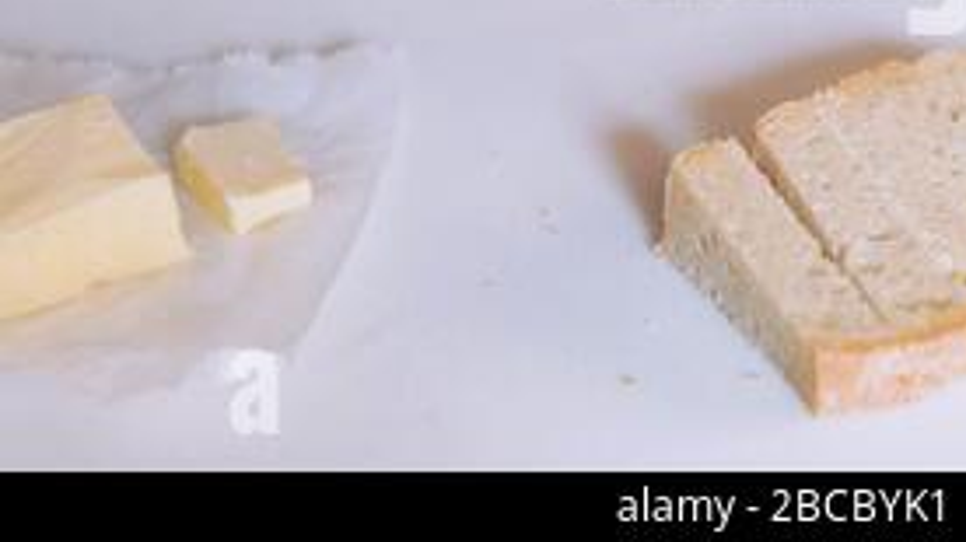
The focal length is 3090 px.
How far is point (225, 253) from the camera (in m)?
0.80
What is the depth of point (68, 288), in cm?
77.7
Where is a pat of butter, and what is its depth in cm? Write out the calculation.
Position in the image: (243, 173)
Opposite edges: (176, 145), (309, 204)
Size in pixels = sqrt((309 - 176)^2 + (204 - 145)^2) = 145 px
Actual size: about 3.8 cm
Depth = focal length * actual size / size in pixels = 3090 * 3.8 / 145 = 81.0 cm
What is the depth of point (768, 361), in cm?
77.2
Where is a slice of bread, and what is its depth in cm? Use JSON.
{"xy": [908, 222], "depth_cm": 79.9}
